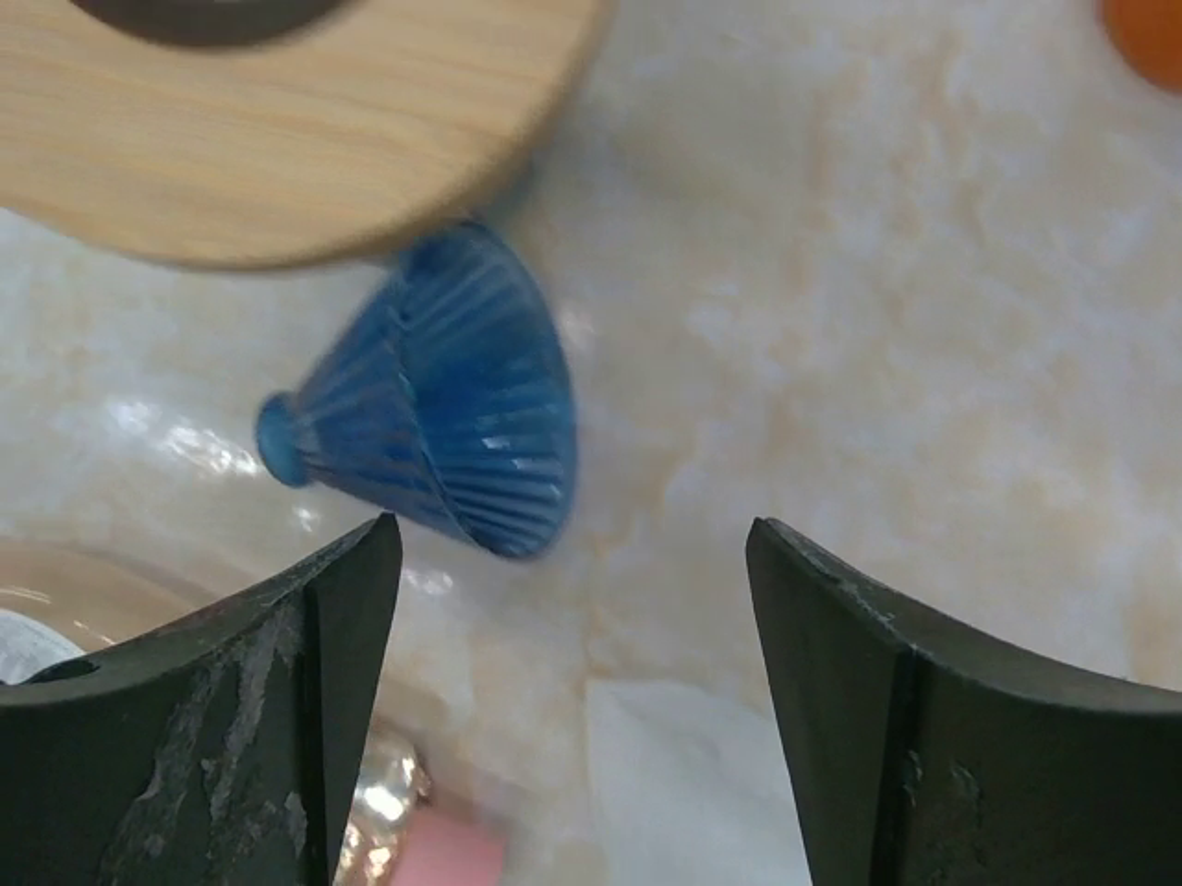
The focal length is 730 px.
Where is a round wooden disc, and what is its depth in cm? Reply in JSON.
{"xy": [338, 139], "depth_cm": 10.4}
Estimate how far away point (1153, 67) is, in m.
0.245
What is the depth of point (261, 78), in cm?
10.2
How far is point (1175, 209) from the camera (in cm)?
25.7
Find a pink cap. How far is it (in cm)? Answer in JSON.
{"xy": [446, 850], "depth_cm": 22.3}
